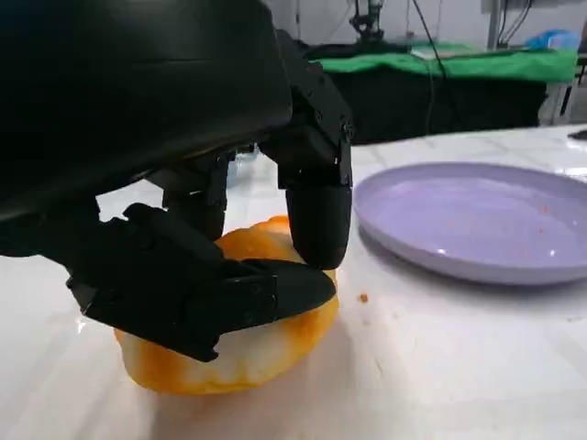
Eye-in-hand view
I need to know which of the point at (370, 89) and the point at (531, 348) is farther from the camera. -> the point at (370, 89)
What is the distance between the camera and the point at (60, 299)? -> 23.9 centimeters
Relative to the camera, is the point at (555, 369) farther off than the point at (421, 189)? Answer yes or no. -> no
